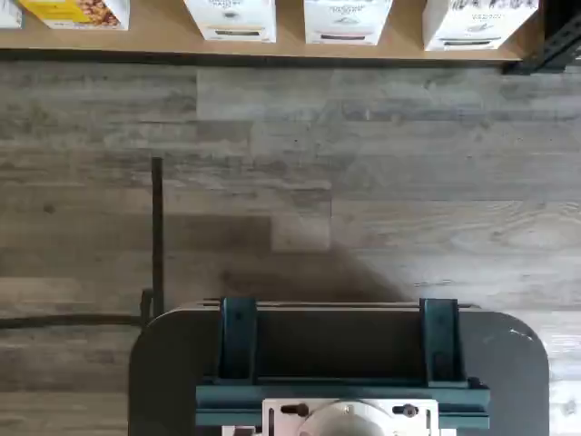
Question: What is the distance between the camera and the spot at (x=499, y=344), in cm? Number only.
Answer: 65.3

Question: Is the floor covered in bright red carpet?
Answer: No, the floor is grey-brown wood-look planks.

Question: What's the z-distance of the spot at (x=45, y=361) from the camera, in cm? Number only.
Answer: 100.6

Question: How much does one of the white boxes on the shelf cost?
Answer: Can't tell from the photo.

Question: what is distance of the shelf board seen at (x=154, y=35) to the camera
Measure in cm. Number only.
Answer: 92.6

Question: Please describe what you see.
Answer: I'm looking down past my dark gripper at a grey-brown wood-look floor with black strips on the left, and a shelf holding mostly white boxes along the top.

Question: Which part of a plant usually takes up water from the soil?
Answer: The roots

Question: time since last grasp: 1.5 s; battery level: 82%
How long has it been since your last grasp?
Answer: 1.5 seconds

